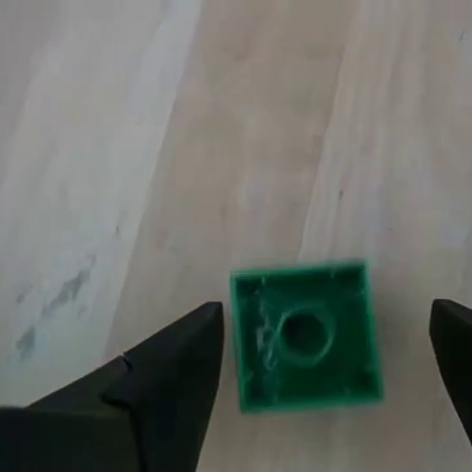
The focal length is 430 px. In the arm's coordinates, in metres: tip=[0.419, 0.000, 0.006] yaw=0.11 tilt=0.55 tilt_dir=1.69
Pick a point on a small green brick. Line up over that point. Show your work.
Small green brick: pixel (304, 336)
Spot straight below the gripper: (324, 314)
Offset right in the picture ~ -0.006 m
Offset up in the picture ~ -0.005 m
Picture right, in the arm's axes = (cos(yaw), sin(yaw)) = (cos(0.11), sin(0.11)) = (0.994, 0.110)
Picture up, in the arm's axes = (-sin(yaw), cos(yaw)) = (-0.110, 0.994)
Move = offset right * picture right + offset up * picture up = -0.006 * (0.994, 0.110) + (-0.005) * (-0.110, 0.994) = (-0.005, -0.006) m
New position = tip + move = (0.419, 0.000) + (-0.005, -0.006) = (0.414, -0.006) m
Length of the move = sqrt((-0.005)**2 + (-0.006)**2) = 0.008 m
Lined up already (within 0.02 m)? 0.008 < 0.02, so yes
